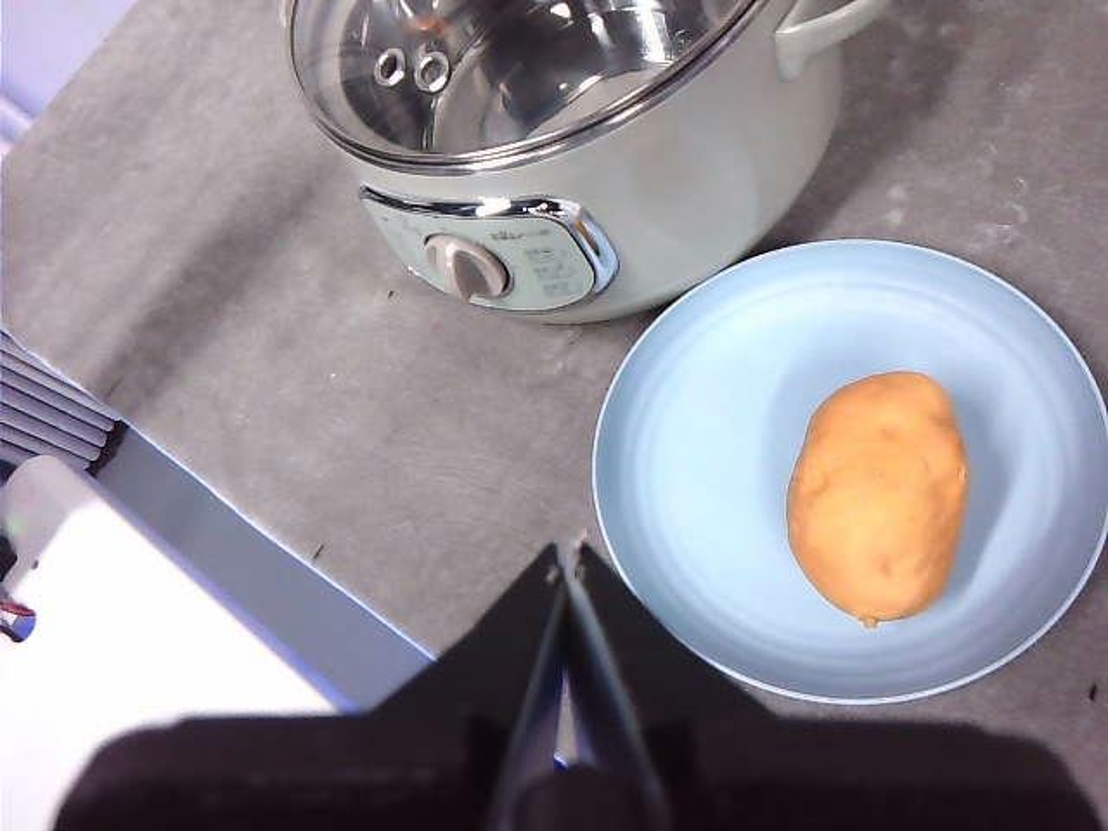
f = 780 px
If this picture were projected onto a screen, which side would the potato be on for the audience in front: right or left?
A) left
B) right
B
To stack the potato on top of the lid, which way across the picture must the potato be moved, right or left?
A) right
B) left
B
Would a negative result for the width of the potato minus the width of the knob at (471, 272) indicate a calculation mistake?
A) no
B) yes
B
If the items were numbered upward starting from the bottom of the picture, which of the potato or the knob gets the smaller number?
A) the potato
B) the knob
A
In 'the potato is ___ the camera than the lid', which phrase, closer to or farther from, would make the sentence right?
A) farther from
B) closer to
B
